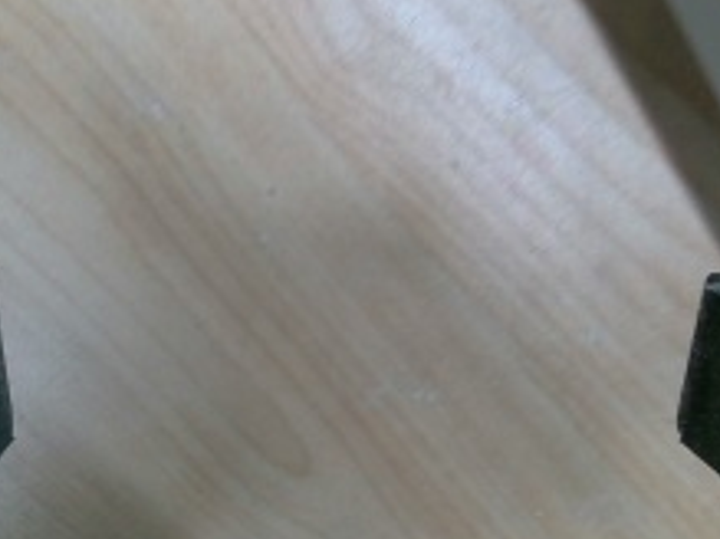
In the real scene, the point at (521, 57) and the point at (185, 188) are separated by 2.6 in, point to point.
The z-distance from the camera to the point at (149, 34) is 4.7 in.
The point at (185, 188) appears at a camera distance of 5.0 in.
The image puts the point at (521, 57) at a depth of 5.2 in.
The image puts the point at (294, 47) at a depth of 4.9 in.
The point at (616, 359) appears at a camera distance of 5.9 in.
